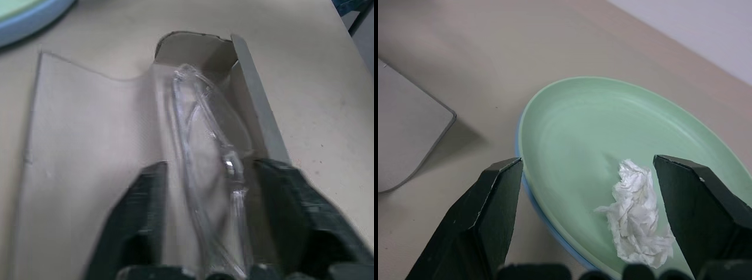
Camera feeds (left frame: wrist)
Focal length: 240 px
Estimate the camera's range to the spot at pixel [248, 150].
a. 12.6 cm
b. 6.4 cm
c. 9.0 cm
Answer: a.
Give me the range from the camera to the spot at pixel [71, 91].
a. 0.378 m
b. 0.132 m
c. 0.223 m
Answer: b.
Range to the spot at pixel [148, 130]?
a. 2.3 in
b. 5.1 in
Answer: b.
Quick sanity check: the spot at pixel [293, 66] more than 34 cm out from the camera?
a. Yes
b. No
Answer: b.
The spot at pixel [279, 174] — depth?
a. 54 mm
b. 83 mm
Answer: b.
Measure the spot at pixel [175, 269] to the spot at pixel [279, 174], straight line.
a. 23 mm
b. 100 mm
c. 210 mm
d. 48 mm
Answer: d.
